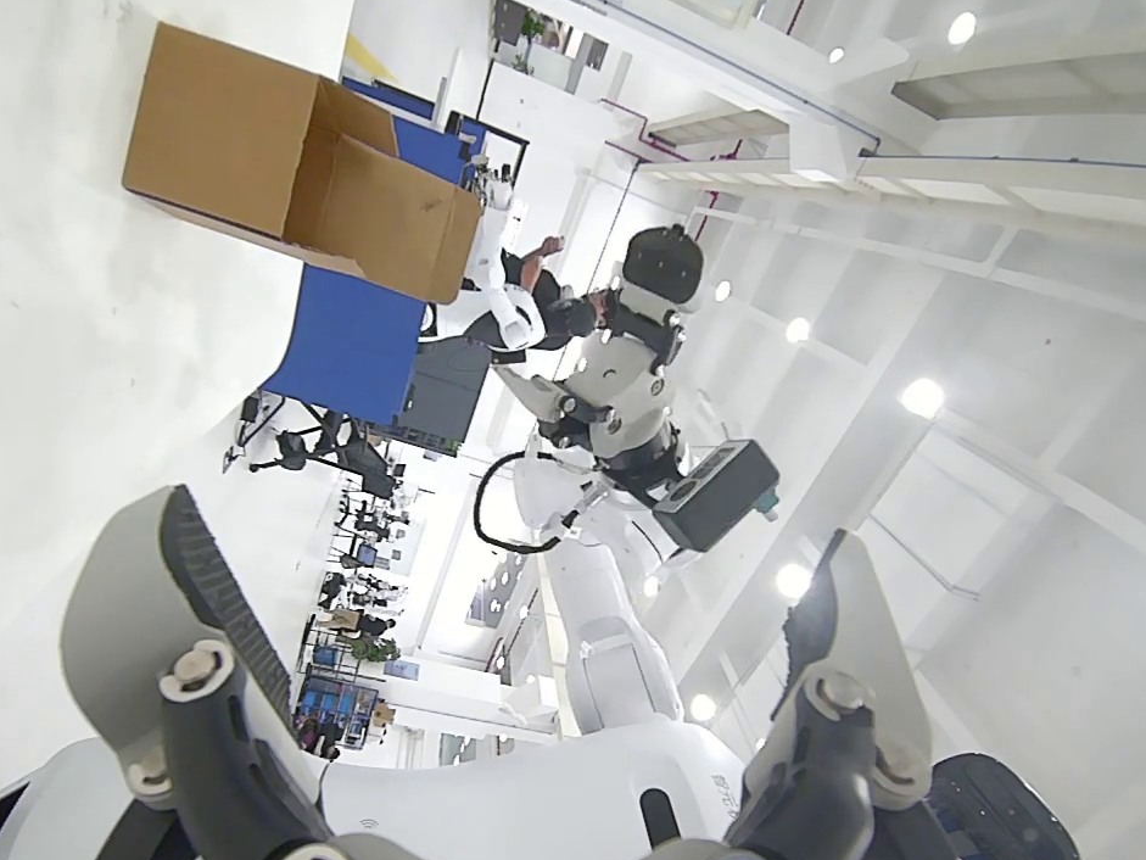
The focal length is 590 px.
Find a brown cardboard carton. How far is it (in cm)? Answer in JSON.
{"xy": [255, 148], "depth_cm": 28.6}
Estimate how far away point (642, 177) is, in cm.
696.0
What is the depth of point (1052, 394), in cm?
401.7
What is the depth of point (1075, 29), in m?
3.46
